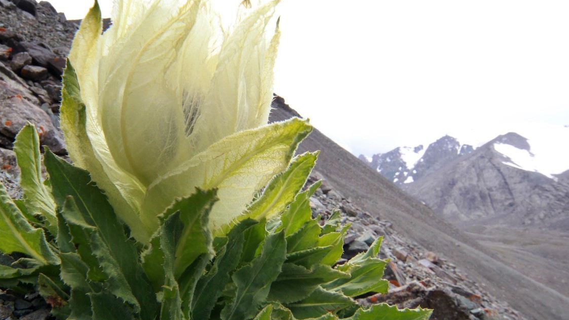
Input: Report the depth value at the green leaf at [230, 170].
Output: approximately 21.6 centimetres
